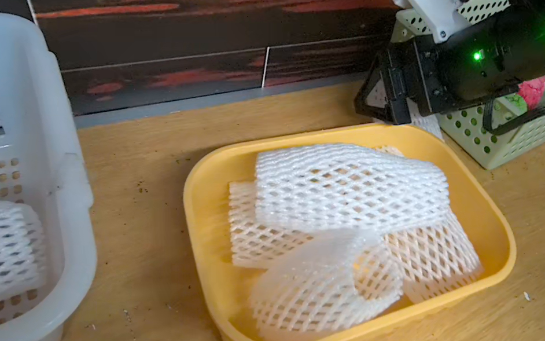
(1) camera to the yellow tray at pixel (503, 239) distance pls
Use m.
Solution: 0.297 m
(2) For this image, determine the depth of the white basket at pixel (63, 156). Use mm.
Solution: 237 mm
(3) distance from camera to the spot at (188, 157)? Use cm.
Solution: 39.1 cm
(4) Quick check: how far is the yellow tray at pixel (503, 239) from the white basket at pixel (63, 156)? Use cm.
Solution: 31.5 cm
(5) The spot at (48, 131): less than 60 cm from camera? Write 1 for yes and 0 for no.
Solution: 1
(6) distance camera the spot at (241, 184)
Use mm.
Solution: 320 mm
